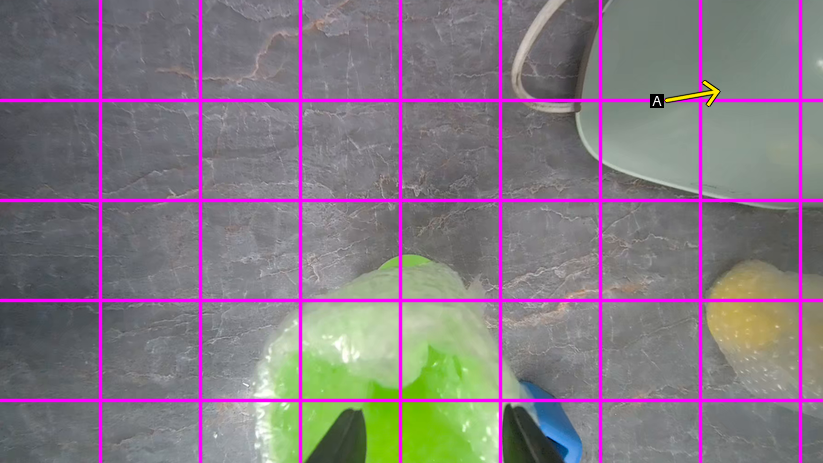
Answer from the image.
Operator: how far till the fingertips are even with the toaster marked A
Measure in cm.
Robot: 10.9 cm
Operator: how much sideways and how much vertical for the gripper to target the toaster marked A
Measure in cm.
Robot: 14.1 cm to the right and 8.4 cm up
